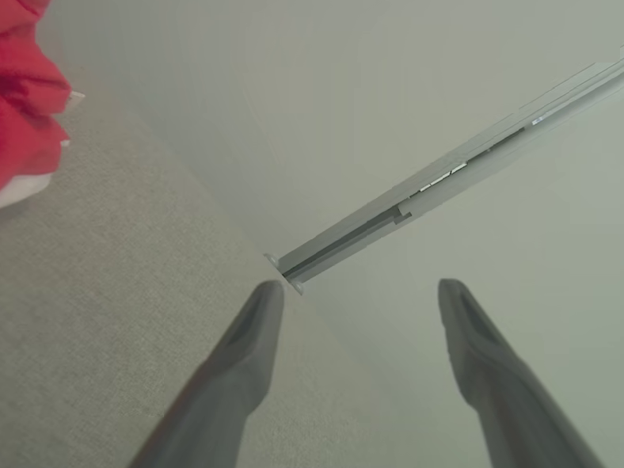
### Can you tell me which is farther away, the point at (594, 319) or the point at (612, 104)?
The point at (594, 319).

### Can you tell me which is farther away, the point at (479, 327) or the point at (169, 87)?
The point at (169, 87).

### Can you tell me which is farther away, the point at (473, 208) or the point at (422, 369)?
The point at (422, 369).

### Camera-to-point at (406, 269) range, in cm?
~74.0 centimeters.

